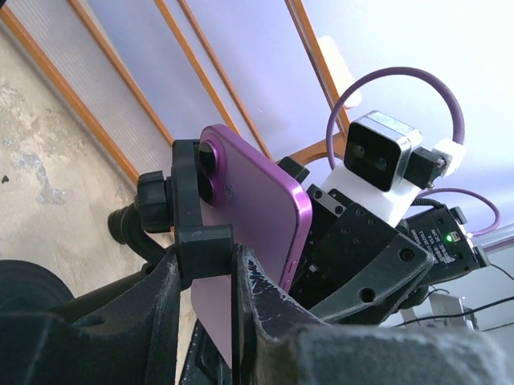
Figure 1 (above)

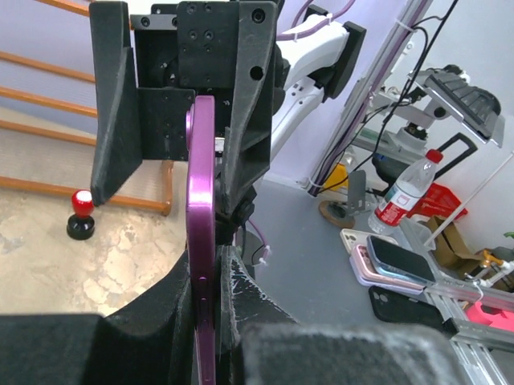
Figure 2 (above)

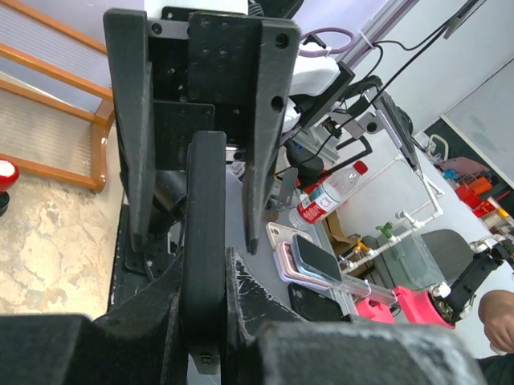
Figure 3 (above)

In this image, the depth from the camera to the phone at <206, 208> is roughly 4 inches.
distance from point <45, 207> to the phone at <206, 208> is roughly 18 inches
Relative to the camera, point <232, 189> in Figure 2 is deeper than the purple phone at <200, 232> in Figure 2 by 3 inches.
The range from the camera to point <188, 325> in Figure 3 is 4 inches.
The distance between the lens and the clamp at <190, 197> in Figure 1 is 6 inches.
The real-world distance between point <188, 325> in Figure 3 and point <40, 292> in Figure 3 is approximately 15 inches.
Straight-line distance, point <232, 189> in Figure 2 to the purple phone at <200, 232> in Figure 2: 3 inches.
